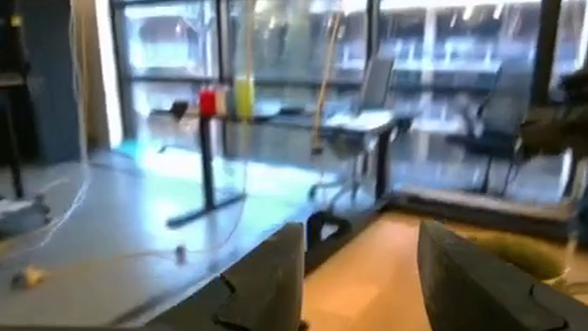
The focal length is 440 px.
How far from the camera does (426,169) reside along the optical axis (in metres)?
3.61

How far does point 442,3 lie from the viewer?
10.931 feet

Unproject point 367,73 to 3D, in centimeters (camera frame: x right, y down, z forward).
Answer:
(52.0, -64.9, 303.0)

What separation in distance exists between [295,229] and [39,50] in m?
4.59

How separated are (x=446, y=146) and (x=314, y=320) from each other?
3262 mm

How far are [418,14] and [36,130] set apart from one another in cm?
348.9

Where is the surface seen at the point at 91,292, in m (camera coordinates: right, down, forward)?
(-1.018, 0.642, 2.213)

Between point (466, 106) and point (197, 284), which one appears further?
point (466, 106)

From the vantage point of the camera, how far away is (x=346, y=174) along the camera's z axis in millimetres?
3617

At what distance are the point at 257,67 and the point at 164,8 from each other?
1.20m

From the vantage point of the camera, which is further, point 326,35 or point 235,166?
point 235,166

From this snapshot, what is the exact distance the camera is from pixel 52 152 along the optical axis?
4.11 meters

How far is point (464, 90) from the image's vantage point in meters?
3.37

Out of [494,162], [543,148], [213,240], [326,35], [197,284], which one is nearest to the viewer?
[543,148]

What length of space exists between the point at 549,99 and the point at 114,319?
1.93 metres

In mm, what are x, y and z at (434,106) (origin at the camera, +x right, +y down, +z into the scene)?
(1151, -481, 3498)

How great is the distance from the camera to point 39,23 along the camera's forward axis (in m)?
3.93

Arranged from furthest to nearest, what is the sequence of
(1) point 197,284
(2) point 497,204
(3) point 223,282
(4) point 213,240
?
(4) point 213,240 → (1) point 197,284 → (2) point 497,204 → (3) point 223,282

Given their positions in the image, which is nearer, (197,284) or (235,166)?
(197,284)

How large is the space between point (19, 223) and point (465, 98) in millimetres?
3356

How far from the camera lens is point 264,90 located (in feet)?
13.62

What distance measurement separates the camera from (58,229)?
2.99m

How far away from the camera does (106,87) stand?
4.64m
